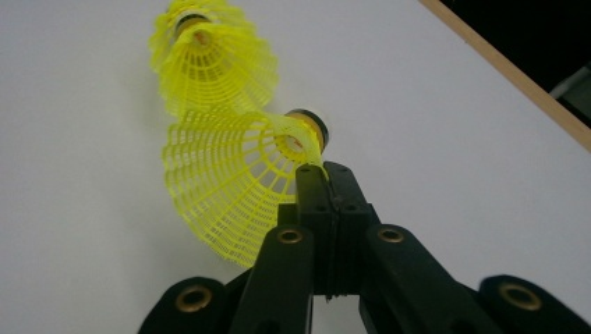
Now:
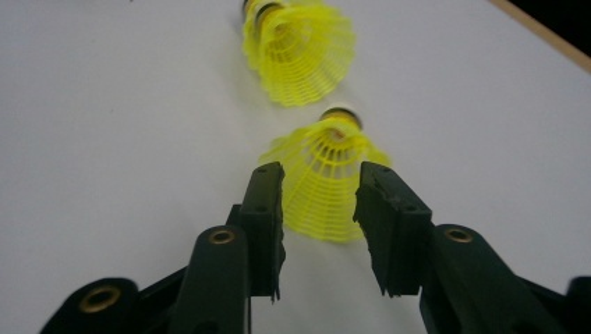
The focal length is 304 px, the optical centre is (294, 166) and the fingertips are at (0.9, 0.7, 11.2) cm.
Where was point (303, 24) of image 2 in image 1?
[227, 40]
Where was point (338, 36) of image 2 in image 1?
[261, 58]
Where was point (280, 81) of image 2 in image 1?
[199, 102]
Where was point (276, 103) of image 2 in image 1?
[189, 127]
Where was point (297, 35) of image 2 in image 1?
[222, 52]
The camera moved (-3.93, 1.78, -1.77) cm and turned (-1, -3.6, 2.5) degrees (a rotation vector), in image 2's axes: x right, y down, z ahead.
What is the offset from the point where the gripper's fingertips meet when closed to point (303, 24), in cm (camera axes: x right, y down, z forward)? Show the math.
Match in image 1: (227, 40)
Lens distortion: small
With the camera's turn undone = (227, 40) rotated by (1, 3.6, -2.5) degrees = (241, 38)
Shift in x = 241 - 303 = -62 px
Pixels from centre = 241 - 294 = -53 px
Depth = (focal length * move right - pixels from centre * move ahead) / shift = (304 * (-3.93) - (-53) * (-1.77)) / (-62) = (-1194.72 - 93.81) / (-62) = -1288.53 / (-62) = 20.8 cm
Right of the camera = (x - centre x) * depth / focal length = (303 - 294) * 20.8 / 304 = 0.6 cm
Down from the camera = (y - centre y) * depth / focal length = (24 - 166) * 20.8 / 304 = -9.7 cm
From the fingertips = (right, down, depth) - fingertips = (0.6, -9.7, 20.8) - (0.9, 0.7, 11.2) = (-0.3, -10.4, 9.6) cm
Between the fingers? no
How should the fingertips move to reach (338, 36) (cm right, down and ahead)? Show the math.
Match in image 1: (261, 58)
Lens distortion: small
With the camera's turn undone = (261, 58) rotated by (1, 3.6, -2.5) degrees = (275, 54)
Shift in x = 275 - 338 = -63 px
Pixels from centre = 275 - 294 = -19 px
Depth = (focal length * move right - pixels from centre * move ahead) / shift = (304 * (-3.93) - (-19) * (-1.77)) / (-63) = (-1194.72 - 33.63) / (-63) = -1228.35 / (-63) = 19.5 cm
Right of the camera = (x - centre x) * depth / focal length = (338 - 294) * 19.5 / 304 = 2.8 cm
Down from the camera = (y - centre y) * depth / focal length = (36 - 166) * 19.5 / 304 = -8.3 cm
From the fingertips = (right, down, depth) - fingertips = (2.8, -8.3, 19.5) - (0.9, 0.7, 11.2) = (1.9, -9.0, 8.3) cm
Between the fingers? no
